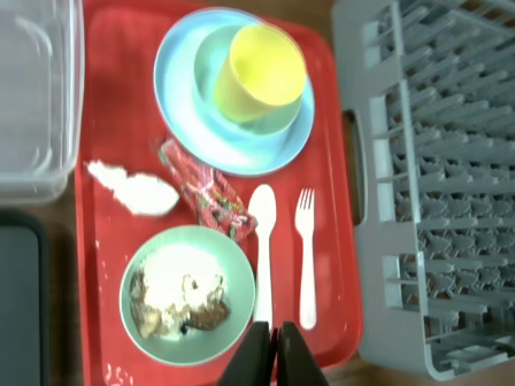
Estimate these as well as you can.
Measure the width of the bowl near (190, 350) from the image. 12.4 cm
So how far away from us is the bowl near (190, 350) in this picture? 34.4 cm
